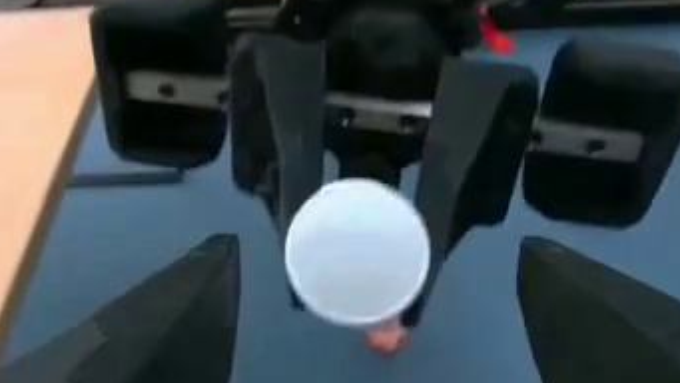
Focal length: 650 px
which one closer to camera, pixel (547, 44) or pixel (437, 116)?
pixel (437, 116)
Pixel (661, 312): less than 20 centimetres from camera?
yes
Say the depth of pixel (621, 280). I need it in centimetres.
approx. 8.8 centimetres
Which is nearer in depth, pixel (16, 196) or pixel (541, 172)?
pixel (541, 172)
